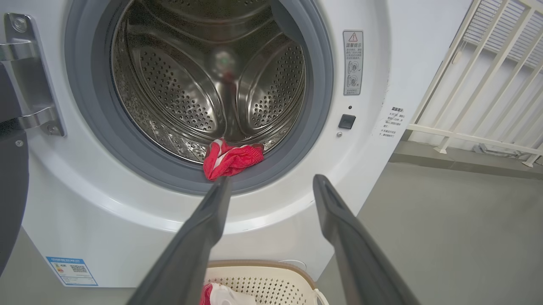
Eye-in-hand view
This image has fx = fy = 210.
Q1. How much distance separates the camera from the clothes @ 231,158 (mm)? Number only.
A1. 376

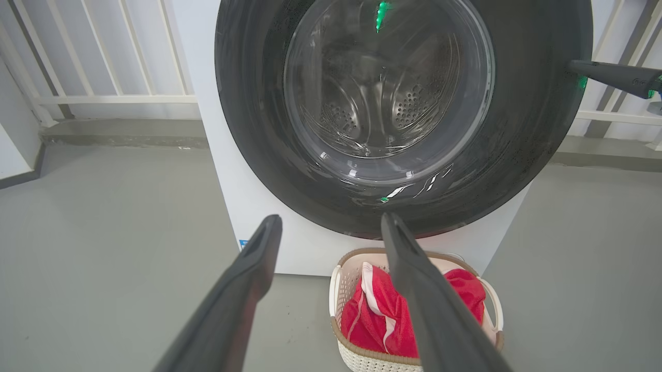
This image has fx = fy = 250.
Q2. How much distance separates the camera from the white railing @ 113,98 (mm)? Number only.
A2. 1349

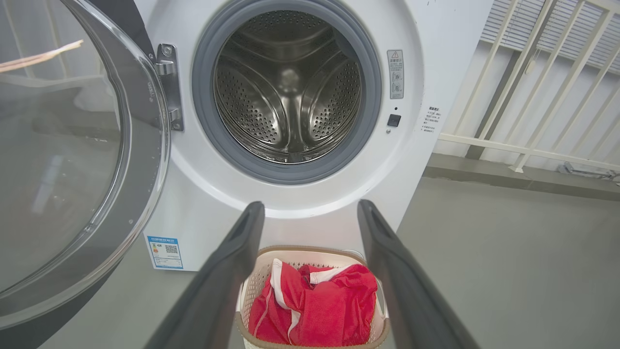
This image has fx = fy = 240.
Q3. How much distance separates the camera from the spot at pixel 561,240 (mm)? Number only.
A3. 1110

